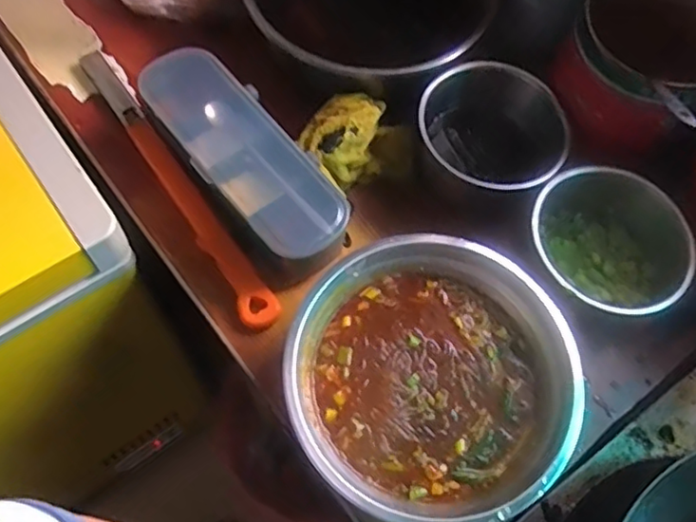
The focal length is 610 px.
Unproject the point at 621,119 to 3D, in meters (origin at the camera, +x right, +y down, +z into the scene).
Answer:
(0.288, -0.149, 0.641)

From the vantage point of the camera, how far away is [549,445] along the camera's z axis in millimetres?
501

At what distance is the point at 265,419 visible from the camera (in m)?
1.057

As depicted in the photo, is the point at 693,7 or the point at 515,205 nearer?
the point at 693,7

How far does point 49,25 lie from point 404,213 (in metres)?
0.478

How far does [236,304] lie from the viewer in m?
0.593

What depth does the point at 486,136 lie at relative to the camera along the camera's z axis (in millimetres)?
706

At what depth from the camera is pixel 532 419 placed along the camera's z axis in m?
0.544

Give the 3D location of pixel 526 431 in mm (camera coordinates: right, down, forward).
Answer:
(159, 152, 539)

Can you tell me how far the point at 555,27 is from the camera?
0.664 m

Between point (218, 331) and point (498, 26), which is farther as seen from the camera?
point (498, 26)

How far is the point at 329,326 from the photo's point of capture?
1.842ft

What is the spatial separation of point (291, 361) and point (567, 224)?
0.343 meters

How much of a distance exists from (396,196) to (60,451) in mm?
846

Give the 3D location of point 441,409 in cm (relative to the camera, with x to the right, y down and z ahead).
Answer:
(8.3, 13.2, 54.0)

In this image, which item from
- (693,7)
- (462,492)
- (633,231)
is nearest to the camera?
(462,492)

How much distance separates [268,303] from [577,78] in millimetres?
393

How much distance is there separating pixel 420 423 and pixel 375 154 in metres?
0.292

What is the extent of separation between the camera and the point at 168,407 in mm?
1214

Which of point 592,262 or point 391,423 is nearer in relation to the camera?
point 391,423

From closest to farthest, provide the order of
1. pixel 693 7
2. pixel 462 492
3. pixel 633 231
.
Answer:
pixel 462 492 → pixel 693 7 → pixel 633 231

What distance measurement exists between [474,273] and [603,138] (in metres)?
0.226

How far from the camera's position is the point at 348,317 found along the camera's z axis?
1.866 ft
